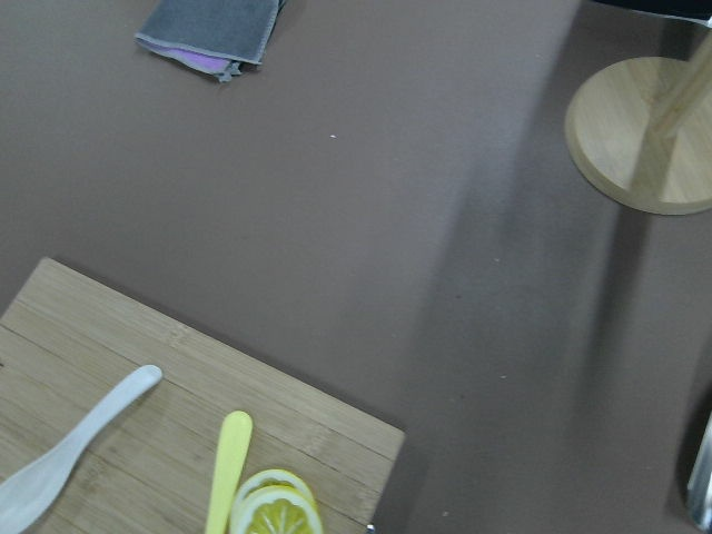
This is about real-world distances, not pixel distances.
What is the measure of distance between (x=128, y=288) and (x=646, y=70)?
1.591 feet

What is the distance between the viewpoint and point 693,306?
0.385 meters

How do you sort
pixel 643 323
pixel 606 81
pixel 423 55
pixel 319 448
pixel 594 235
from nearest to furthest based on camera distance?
1. pixel 319 448
2. pixel 643 323
3. pixel 594 235
4. pixel 606 81
5. pixel 423 55

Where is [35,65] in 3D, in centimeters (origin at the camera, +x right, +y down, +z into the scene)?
(-33.6, -20.9, 53.4)

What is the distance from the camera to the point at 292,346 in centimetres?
40.3

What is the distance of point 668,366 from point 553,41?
30.7 centimetres

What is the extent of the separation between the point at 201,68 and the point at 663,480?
20.37 inches

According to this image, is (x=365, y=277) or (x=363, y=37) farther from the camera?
(x=363, y=37)

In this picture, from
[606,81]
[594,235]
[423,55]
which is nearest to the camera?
[594,235]

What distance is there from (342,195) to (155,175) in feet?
0.575

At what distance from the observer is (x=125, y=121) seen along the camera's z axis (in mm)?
497

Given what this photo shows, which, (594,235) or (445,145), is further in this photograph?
(445,145)

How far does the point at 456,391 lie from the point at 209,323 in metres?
0.201

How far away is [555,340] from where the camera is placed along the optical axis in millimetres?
385

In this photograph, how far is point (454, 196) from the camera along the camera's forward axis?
436 millimetres

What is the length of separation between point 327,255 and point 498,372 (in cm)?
16.3

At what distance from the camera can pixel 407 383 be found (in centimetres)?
38.5

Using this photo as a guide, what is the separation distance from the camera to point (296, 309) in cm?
41.4

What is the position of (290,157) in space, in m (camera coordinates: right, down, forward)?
(-0.060, -0.098, 0.465)

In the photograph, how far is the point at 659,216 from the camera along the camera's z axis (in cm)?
41.3

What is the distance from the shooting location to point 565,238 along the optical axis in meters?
0.413

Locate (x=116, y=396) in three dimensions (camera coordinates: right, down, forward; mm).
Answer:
(-172, 94, 366)

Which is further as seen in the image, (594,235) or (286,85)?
(286,85)
